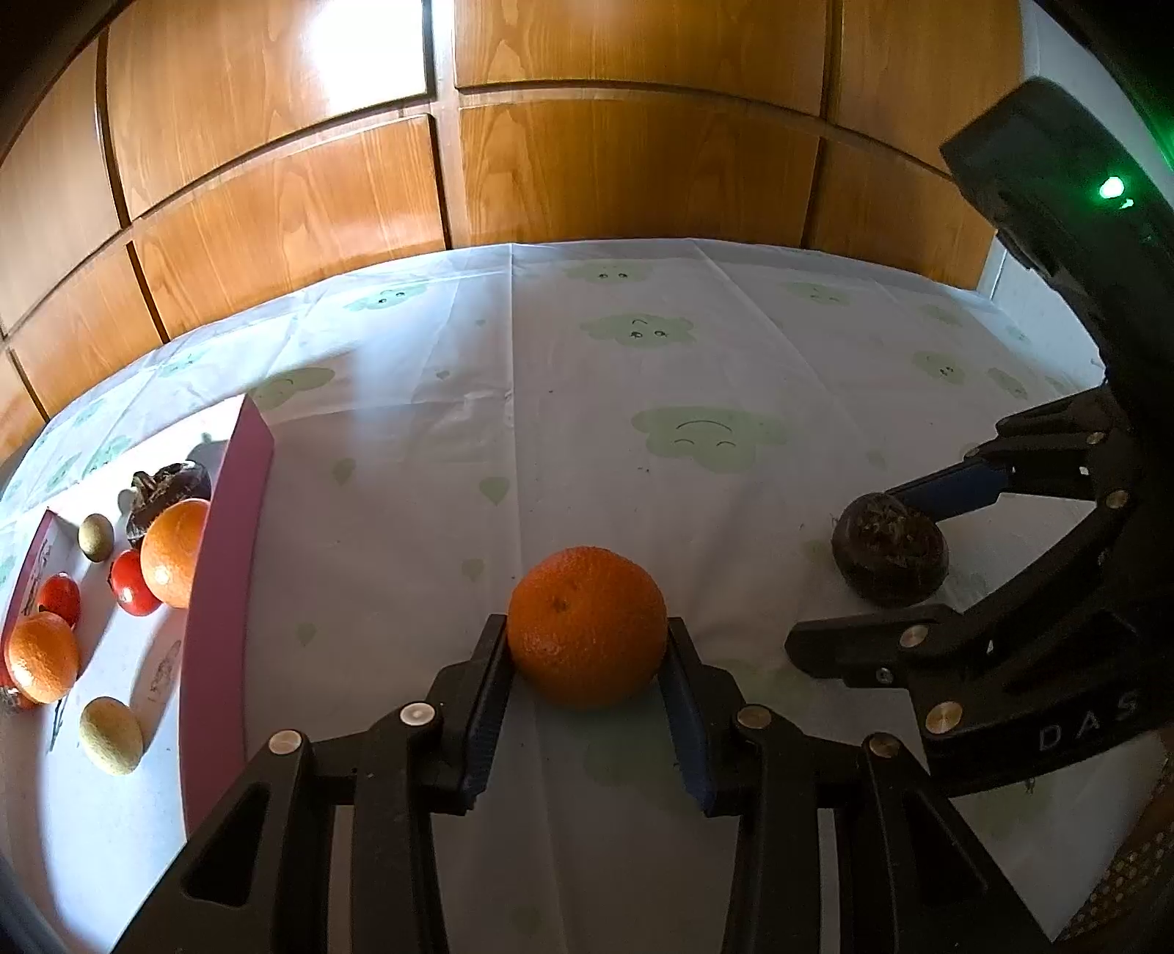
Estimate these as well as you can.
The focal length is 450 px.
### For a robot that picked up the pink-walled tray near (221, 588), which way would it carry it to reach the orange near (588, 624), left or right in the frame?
right

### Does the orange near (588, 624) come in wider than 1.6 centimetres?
Yes

